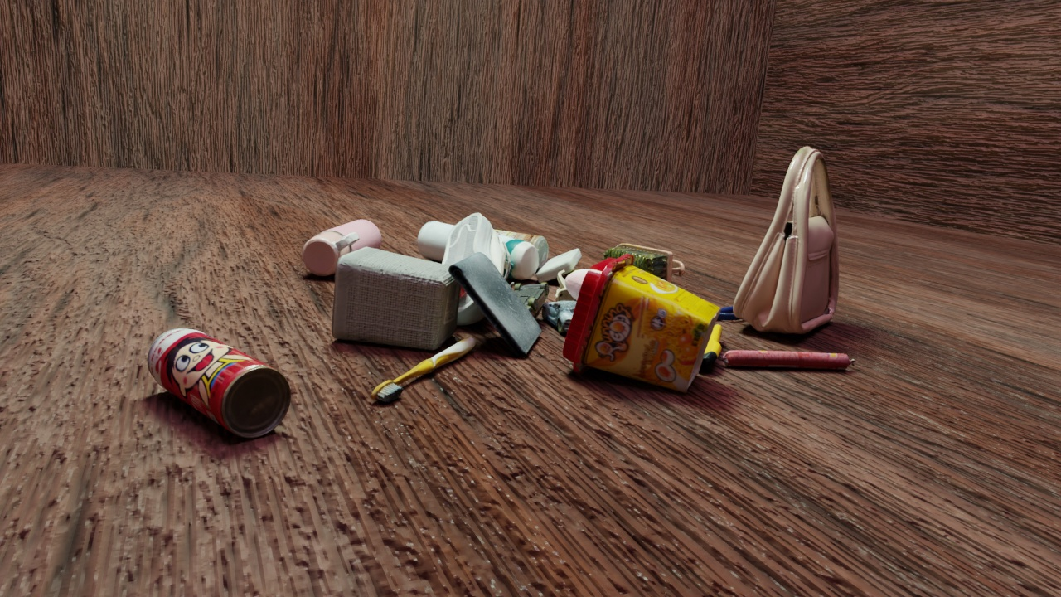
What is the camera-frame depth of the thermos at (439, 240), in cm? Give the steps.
Edge pixels: (417, 235), (537, 263)
Real span across the view: about 19.7 cm
Span in pixels = sqrt((537 - 417)^2 + (263 - 235)^2) = 123 px
Focal length: about 760 px
Distance = focal length * real span / span in pixels = 760 * 19.7 / 123 = 121.7 cm
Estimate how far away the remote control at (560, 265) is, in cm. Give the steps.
Edge pixels: (533, 278), (581, 253)
Real span across the view: about 8.7 cm
Span in pixels = sqrt((581 - 533)^2 + (278 - 253)^2) = 54 px
Distance = focal length * real span / span in pixels = 760 * 8.7 / 54 = 122.4 cm
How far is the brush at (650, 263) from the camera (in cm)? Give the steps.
Edge pixels: (610, 247), (683, 274)
Real span across the view: about 12.4 cm
Span in pixels = sqrt((683 - 610)^2 + (274 - 247)^2) = 78 px
Distance = focal length * real span / span in pixels = 760 * 12.4 / 78 = 120.8 cm
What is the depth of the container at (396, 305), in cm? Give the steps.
Edge pixels: (333, 299), (459, 298)
Real span across the view: about 13.4 cm
Span in pixels = sqrt((459 - 333)^2 + (299 - 298)^2) = 126 px
Distance = focal length * real span / span in pixels = 760 * 13.4 / 126 = 80.8 cm
